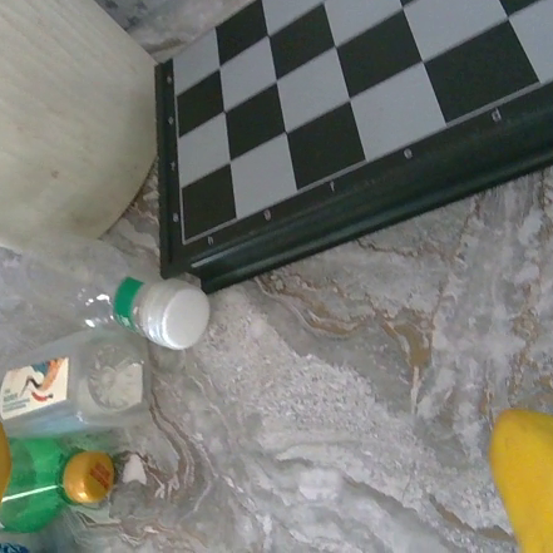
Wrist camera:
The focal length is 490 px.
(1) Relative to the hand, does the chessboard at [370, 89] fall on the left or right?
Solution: right
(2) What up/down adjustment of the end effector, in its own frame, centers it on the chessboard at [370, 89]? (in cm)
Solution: 4.0 centimetres up
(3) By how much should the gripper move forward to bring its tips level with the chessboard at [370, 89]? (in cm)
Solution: roughly 19.5 centimetres
